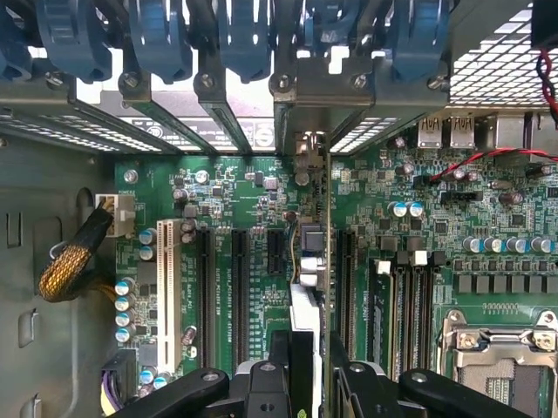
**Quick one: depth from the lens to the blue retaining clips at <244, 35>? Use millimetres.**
77

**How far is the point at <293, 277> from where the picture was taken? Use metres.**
0.198

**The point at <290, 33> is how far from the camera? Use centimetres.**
8.7

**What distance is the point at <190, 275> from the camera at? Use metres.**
0.203

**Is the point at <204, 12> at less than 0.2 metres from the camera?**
Yes.

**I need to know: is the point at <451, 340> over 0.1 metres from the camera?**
Yes.

